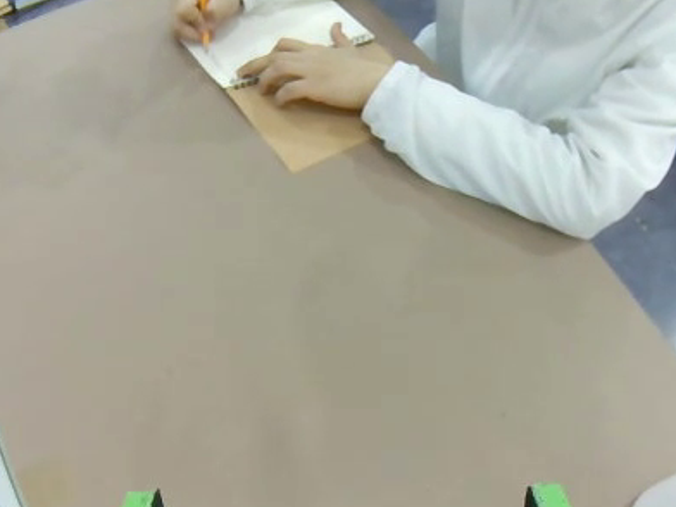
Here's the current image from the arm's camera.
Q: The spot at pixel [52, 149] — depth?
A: Somewhere near 62.4 centimeters.
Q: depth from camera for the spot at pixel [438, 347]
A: Roughly 54.5 centimeters from the viewpoint.
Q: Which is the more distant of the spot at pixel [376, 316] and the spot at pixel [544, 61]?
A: The spot at pixel [544, 61] is deeper.
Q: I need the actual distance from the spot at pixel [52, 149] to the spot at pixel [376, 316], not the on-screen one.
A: Looks like 38.8 centimeters.
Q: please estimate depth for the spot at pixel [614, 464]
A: Roughly 50.2 centimeters from the viewpoint.
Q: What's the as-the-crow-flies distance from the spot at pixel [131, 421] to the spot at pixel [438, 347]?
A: Looks like 27.1 centimeters.
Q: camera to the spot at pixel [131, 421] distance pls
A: Its depth is about 47.8 centimeters.
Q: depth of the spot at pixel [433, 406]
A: It's 51.5 centimeters away.
